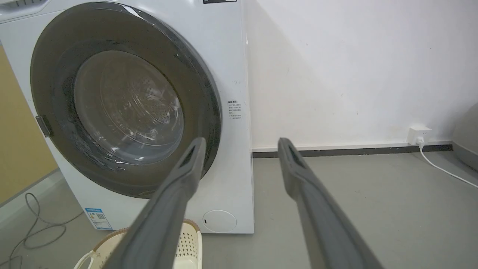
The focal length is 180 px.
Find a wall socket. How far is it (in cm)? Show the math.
Position in the image: (419, 131)
Edge pixels: (408, 133), (428, 138)
Apparent size = √((428 - 408)² + (138 - 133)²) = 21 px
Physical size ≈ 10.1 cm
Distance = focal length × physical size / apparent size = 180 × 10.1 / 21 = 86.6 cm
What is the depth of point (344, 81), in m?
0.876
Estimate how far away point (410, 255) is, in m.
0.526
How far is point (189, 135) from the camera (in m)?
0.454
